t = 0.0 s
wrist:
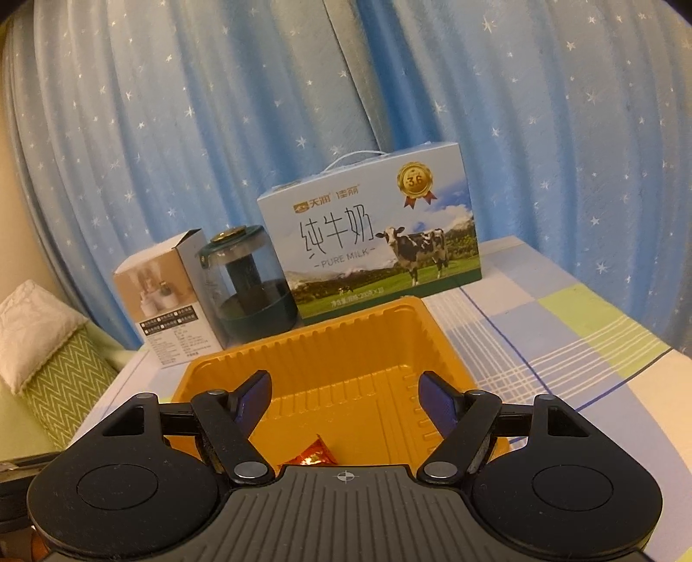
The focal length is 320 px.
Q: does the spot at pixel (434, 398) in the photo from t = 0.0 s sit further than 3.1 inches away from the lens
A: Yes.
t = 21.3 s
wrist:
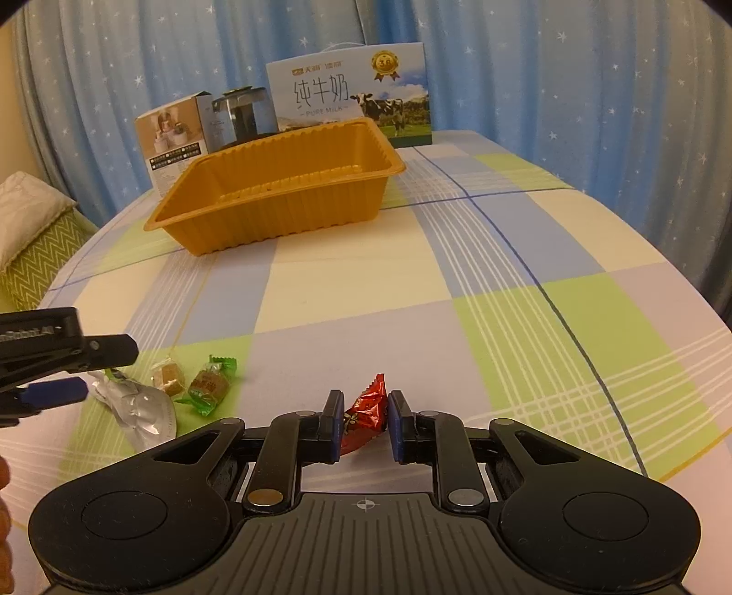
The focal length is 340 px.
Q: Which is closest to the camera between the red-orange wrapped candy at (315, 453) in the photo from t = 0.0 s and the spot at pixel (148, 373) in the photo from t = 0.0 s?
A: The red-orange wrapped candy at (315, 453) in the photo from t = 0.0 s.
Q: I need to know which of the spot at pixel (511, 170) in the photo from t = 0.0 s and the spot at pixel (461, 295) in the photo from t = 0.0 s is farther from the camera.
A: The spot at pixel (511, 170) in the photo from t = 0.0 s.
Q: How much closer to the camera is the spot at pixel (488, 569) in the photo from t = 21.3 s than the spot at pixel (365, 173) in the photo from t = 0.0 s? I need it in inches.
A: 14 inches.
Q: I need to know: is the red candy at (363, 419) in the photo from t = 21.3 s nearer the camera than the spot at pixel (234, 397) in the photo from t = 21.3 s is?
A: Yes.
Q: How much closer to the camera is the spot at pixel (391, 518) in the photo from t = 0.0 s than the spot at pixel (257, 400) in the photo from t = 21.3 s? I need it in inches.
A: 6 inches.
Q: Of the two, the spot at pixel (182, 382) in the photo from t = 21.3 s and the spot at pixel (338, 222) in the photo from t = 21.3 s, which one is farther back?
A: The spot at pixel (338, 222) in the photo from t = 21.3 s.
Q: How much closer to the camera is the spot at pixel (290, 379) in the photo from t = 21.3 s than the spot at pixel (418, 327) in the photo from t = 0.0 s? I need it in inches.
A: 4 inches.
